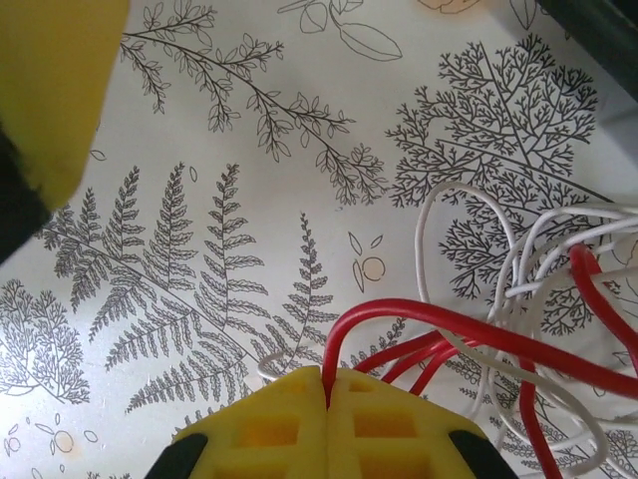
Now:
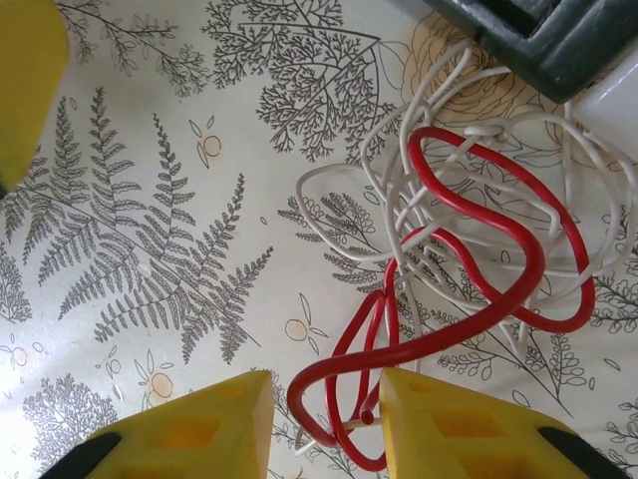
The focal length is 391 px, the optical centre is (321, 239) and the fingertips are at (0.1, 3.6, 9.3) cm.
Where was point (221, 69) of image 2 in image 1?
[404, 185]
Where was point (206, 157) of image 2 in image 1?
[363, 279]
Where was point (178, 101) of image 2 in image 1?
[339, 207]
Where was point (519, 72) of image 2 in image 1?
out of view
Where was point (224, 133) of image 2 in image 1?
[392, 258]
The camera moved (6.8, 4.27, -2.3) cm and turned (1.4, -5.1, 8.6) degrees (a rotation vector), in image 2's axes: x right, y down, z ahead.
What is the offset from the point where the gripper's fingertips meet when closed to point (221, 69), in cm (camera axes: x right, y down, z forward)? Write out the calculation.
In image 1: (404, 185)
Lens distortion: small
With the camera's turn undone = (404, 185) rotated by (-1.4, 5.1, -8.6) degrees = (432, 179)
Disparity in x = 432 - 221 = 211 px
Pixels from centre = 432 - 321 = 111 px
Depth = (focal length * move right - pixels from centre * move ahead) / disparity = (391 * 6.8 - 111 * (-2.3)) / 211 = (2658.8 - (-255.3)) / 211 = 2914.1 / 211 = 13.8 cm
Right of the camera = (x - centre x) * depth / focal length = (221 - 321) * 13.8 / 391 = -3.5 cm
Down from the camera = (y - centre y) * depth / focal length = (69 - 239) * 13.8 / 391 = -6.0 cm
Offset = (right, down, depth) - fingertips = (-3.5, -6.0, 13.8) - (0.1, 3.6, 9.3) = (-3.6, -9.6, 4.5) cm
Would the fingertips close on that exact spot? no
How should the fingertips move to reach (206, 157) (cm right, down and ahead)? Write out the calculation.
In image 1: (363, 279)
Lens distortion: small
With the camera's turn undone = (363, 279) rotated by (-1.4, 5.1, -8.6) degrees = (405, 280)
Disparity in x = 405 - 206 = 199 px
Pixels from centre = 405 - 321 = 84 px
Depth = (focal length * move right - pixels from centre * move ahead) / disparity = (391 * 6.8 - 84 * (-2.3)) / 199 = (2658.8 - (-193.2)) / 199 = 2852 / 199 = 14.3 cm
Right of the camera = (x - centre x) * depth / focal length = (206 - 321) * 14.3 / 391 = -4.2 cm
Down from the camera = (y - centre y) * depth / focal length = (157 - 239) * 14.3 / 391 = -3.0 cm
Offset = (right, down, depth) - fingertips = (-4.2, -3.0, 14.3) - (0.1, 3.6, 9.3) = (-4.3, -6.6, 5.0) cm
Would the fingertips close on that exact spot? no
